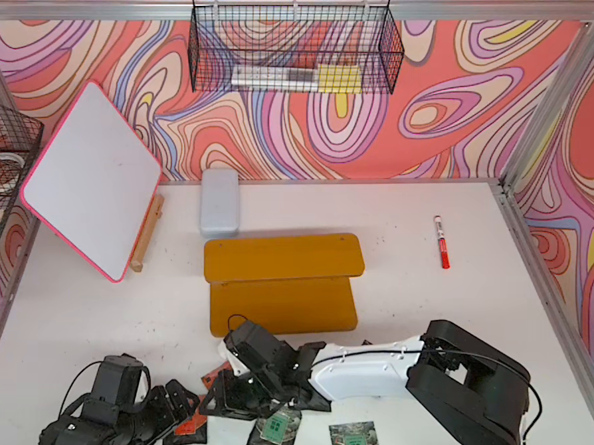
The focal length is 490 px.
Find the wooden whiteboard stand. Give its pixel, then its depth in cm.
(155, 213), 109.0 cm
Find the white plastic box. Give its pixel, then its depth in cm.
(219, 186), 119.5 cm
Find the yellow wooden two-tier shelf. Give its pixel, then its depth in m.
(290, 284), 1.027 m
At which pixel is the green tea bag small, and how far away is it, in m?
(275, 435), 0.836 m
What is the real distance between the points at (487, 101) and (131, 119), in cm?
80.4
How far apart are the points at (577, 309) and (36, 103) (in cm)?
124.1
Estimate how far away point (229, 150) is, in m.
1.187
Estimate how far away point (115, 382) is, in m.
0.655
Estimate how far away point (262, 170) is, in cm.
124.1
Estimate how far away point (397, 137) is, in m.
1.163
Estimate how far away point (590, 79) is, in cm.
97.5
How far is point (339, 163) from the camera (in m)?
1.226
